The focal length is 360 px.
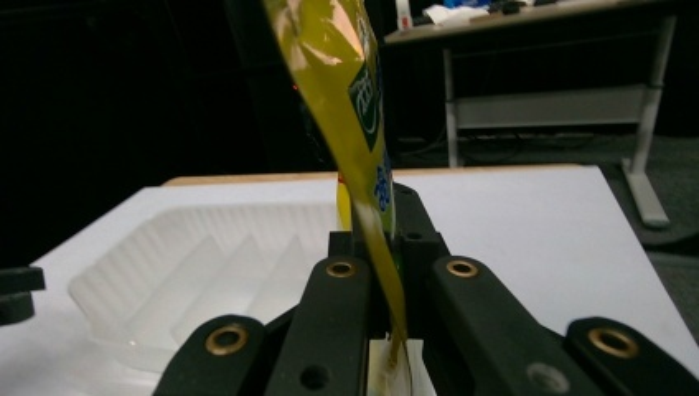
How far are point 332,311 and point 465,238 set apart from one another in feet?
1.16

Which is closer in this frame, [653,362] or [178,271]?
[653,362]

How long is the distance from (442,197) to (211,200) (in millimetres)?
378

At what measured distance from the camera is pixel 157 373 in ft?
1.04

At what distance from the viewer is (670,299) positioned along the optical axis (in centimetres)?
27.6

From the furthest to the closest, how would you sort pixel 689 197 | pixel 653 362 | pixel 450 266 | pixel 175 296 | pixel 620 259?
pixel 689 197 → pixel 175 296 → pixel 620 259 → pixel 450 266 → pixel 653 362

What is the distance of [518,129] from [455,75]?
0.53 meters

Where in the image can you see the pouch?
[363, 131]

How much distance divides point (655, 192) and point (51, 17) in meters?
2.21

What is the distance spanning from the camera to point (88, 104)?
1225 mm

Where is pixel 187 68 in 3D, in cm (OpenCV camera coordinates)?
(-66.9, -53.5, 147.5)

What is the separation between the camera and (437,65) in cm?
191.8

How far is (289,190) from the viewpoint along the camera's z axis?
0.58m

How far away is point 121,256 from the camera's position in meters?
0.36

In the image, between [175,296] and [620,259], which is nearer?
[620,259]

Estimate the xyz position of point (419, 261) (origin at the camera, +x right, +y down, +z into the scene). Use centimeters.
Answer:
(1.6, 1.4, 8.1)

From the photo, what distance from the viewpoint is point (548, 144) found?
6.267ft

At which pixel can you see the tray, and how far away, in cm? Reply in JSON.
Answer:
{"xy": [205, 264], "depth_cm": 39.7}

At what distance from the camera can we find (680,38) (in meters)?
1.43
